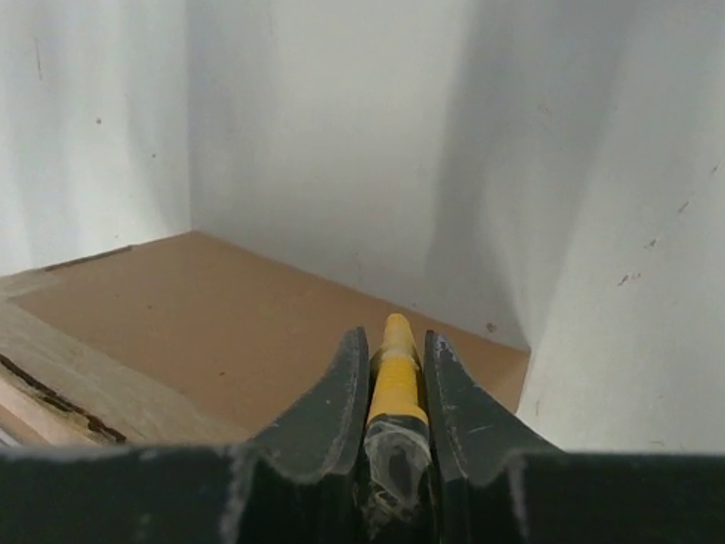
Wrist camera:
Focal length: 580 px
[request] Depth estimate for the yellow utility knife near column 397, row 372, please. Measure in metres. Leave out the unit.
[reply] 0.114
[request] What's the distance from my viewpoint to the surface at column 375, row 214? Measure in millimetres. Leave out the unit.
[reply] 258
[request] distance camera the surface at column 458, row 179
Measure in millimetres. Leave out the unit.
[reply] 229
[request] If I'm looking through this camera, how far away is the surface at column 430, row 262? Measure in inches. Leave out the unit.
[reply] 9.7
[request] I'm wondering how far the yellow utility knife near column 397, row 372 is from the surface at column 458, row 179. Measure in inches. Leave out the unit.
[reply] 5.2
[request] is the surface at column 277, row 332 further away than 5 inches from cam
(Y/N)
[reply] Y
